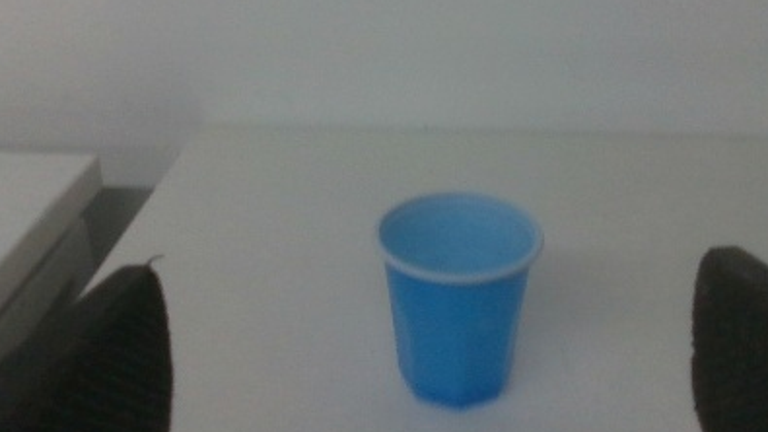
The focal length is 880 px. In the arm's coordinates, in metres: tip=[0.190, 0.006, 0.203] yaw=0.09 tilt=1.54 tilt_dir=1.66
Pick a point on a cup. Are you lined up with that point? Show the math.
Cup: at (459, 298)
Where the gripper would land if lowered vertically: below the picture
Error right in the picture: about 0.019 m
Error up in the picture: about 0.193 m
Picture right, in the arm's axes = (cos(yaw), sin(yaw)) = (cos(0.09), sin(0.09)) = (0.996, 0.090)
Picture up, in the arm's axes = (-sin(yaw), cos(yaw)) = (-0.090, 0.996)
Move = error right * picture right + error up * picture up = 0.019 * (0.996, 0.090) + 0.193 * (-0.090, 0.996) = (0.002, 0.194) m
Goal = tip + move = (0.190, 0.006) + (0.002, 0.194) = (0.192, 0.200) m
Distance to move = sqrt(0.002^2 + 0.194^2) = 0.194 m
Lined up (within 0.02 m)? 0.194 >= 0.02, so no
